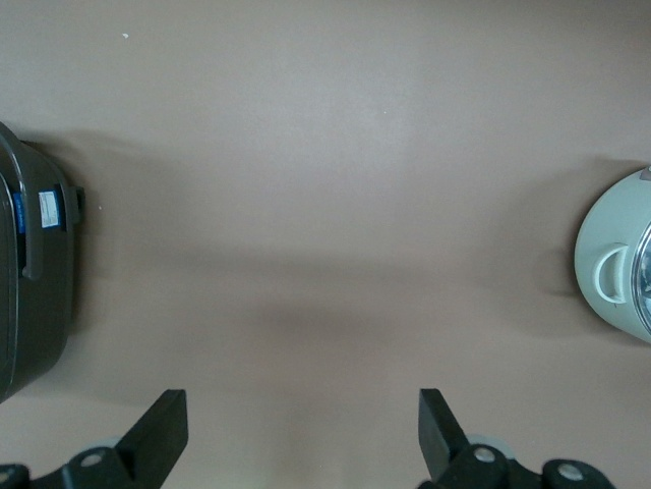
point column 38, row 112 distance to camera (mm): 560
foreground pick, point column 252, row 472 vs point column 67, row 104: point column 67, row 104
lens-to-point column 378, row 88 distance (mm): 547
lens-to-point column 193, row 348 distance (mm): 617
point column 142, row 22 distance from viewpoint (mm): 538
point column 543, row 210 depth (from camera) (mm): 572
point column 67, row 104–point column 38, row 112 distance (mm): 45
